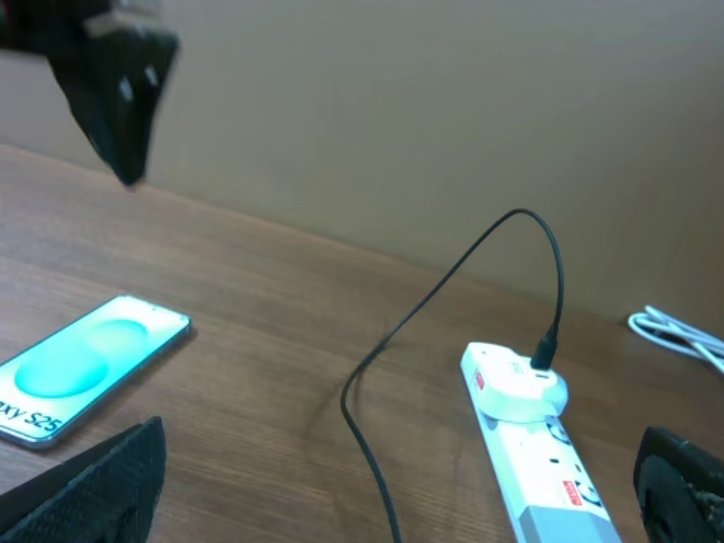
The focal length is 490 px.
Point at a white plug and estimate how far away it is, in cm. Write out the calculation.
Position in the image: (521, 394)
Endpoints: (496, 418), (524, 358)
Span in the image = sqrt((524 - 496)**2 + (418 - 358)**2) = 66 px
True span ~ 5.3 cm
Distance = focal length * true span / span in the image = 490 * 5.3 / 66 = 39.3 cm
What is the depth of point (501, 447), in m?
0.356
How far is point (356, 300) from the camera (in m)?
0.520
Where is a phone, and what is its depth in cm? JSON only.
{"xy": [35, 394], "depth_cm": 29.5}
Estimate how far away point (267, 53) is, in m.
0.561
